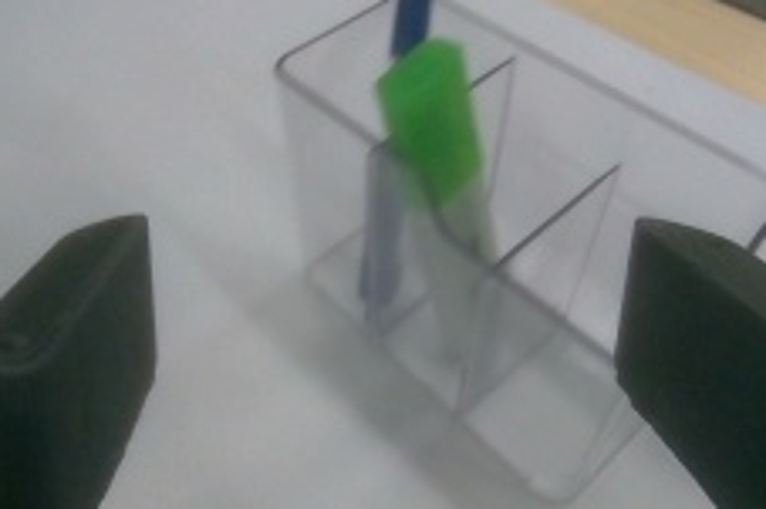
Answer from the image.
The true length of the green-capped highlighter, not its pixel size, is 3.2 inches.
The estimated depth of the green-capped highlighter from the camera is 6.9 inches.
